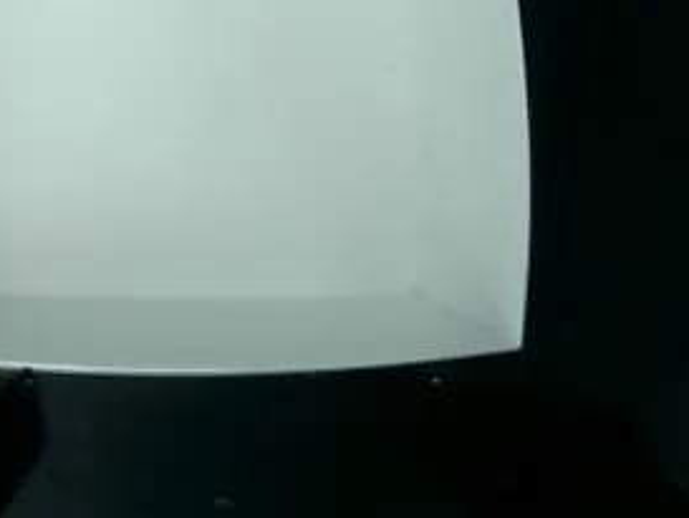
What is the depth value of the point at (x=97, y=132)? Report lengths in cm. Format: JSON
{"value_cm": 30.9}

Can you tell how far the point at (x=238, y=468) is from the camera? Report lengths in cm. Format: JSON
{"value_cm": 36.3}

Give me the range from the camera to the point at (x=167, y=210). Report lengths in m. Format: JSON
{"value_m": 0.326}

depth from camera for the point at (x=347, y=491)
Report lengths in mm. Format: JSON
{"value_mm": 384}

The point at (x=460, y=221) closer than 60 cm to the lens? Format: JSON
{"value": true}

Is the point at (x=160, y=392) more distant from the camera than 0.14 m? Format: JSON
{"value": true}

